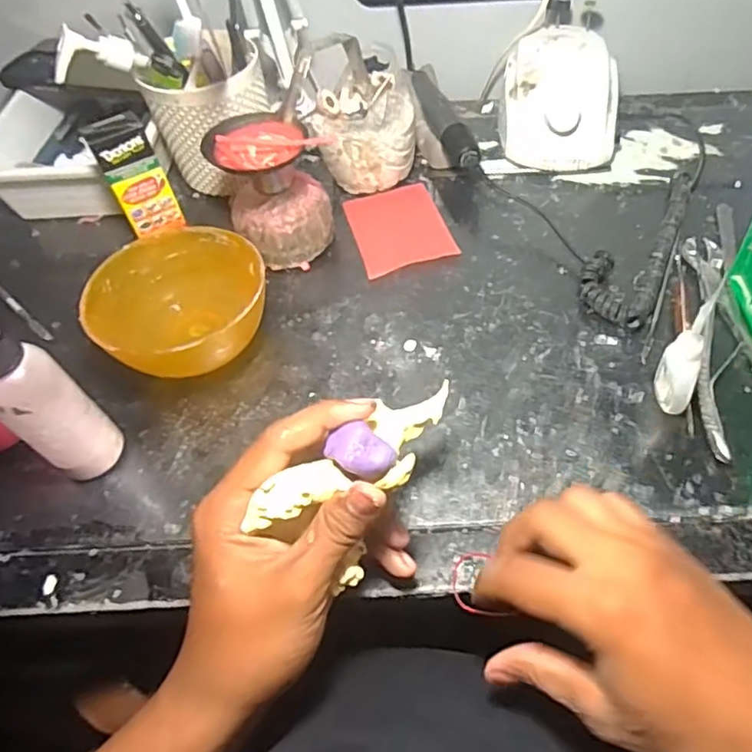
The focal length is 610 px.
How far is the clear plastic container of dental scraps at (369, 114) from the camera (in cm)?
53.3
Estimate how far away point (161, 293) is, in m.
0.389
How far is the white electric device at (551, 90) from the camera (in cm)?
58.3
